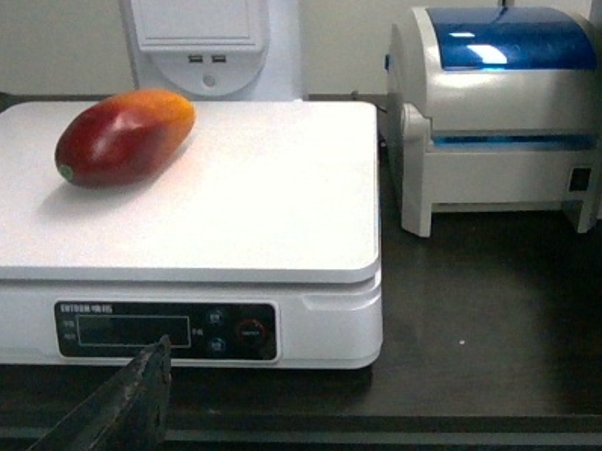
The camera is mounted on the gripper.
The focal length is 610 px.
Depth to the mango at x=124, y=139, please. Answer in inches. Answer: Close to 15.7 inches.
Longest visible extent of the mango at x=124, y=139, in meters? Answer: around 0.103 meters
